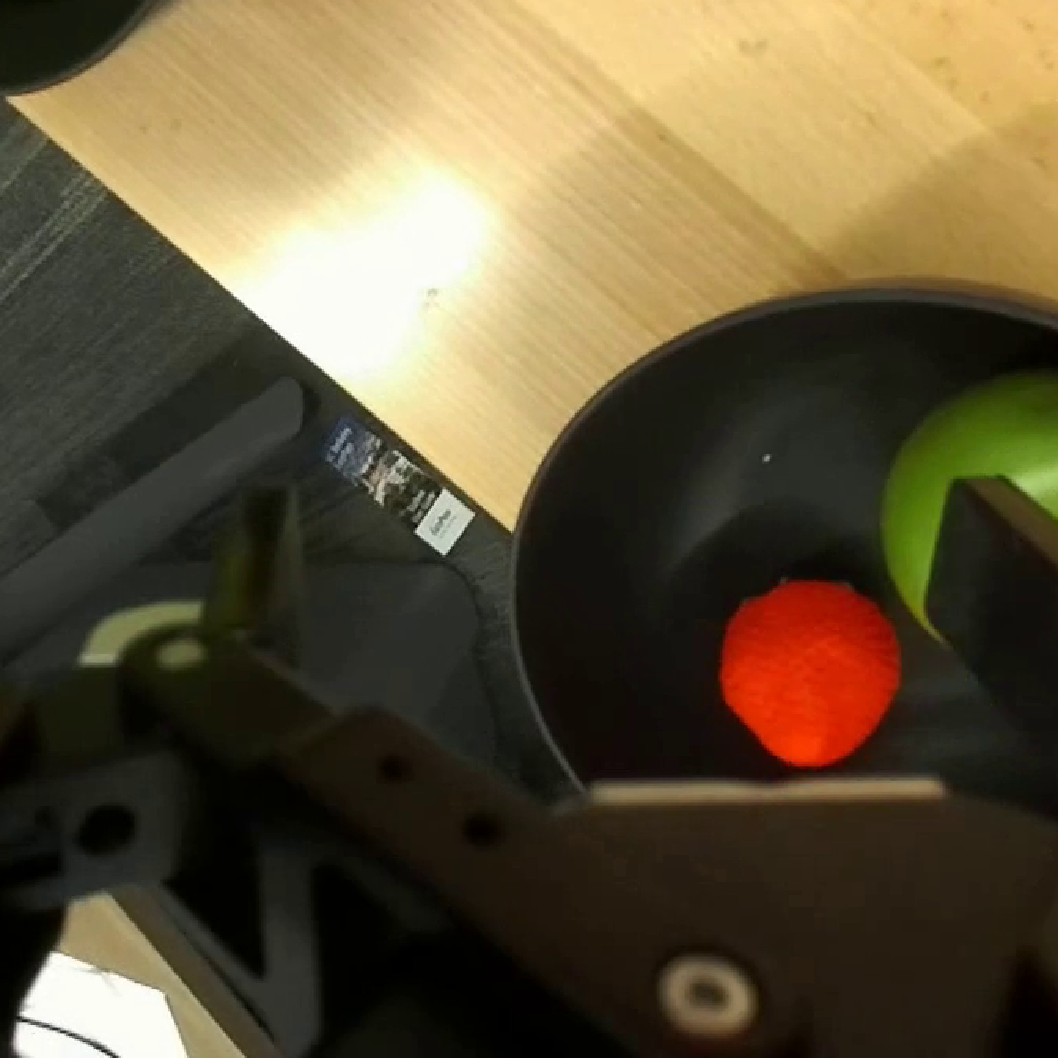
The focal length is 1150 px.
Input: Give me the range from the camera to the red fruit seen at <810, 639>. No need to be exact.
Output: Around 29 cm.
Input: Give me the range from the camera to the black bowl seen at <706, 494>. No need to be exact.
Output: Around 30 cm.
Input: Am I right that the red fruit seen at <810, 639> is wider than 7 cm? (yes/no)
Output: No
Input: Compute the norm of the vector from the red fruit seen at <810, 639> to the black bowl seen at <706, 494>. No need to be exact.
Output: approx 4 cm
